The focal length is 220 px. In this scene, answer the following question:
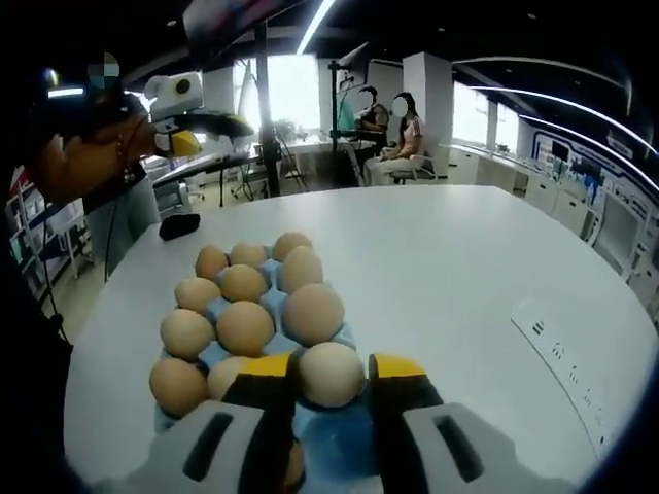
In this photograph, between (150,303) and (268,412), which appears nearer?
(268,412)

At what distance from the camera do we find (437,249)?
28.6 cm

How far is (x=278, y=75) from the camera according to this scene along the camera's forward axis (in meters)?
2.898

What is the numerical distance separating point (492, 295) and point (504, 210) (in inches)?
15.21

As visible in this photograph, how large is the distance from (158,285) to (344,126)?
5.151 ft

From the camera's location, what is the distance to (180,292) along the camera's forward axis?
5.83 inches

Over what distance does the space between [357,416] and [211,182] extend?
15.183 feet

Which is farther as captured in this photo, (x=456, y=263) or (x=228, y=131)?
(x=456, y=263)

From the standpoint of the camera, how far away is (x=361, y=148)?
184.6 centimetres

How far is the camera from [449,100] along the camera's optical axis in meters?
2.896

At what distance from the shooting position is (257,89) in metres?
0.465

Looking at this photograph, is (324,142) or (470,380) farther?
(324,142)

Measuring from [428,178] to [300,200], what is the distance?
1.716 metres

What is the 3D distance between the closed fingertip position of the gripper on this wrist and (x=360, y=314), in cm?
7.1

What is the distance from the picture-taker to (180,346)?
0.351 ft

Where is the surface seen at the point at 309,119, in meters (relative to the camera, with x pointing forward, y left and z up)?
(3.580, 0.447, 2.562)

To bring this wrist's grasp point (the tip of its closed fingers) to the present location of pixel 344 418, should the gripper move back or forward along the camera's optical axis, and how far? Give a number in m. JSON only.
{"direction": "back", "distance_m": 0.037}

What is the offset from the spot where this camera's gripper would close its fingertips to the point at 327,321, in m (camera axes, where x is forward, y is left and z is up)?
(0.004, 0.014, 0.012)

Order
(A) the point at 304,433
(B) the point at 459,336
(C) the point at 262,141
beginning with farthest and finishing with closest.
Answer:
1. (C) the point at 262,141
2. (B) the point at 459,336
3. (A) the point at 304,433

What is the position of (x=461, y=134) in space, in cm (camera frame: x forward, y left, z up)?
(394.7, -310.5, 286.1)

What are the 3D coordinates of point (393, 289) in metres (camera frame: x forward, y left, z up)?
(0.222, -0.065, -0.039)

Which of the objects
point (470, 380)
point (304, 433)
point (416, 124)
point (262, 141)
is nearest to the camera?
point (304, 433)

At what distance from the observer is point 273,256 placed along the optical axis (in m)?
0.216

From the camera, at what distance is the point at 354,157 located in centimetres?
184.0

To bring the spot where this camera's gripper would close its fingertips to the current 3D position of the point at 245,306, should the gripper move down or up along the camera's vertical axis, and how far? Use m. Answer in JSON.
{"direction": "up", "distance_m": 0.020}

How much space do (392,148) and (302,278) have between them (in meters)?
2.250
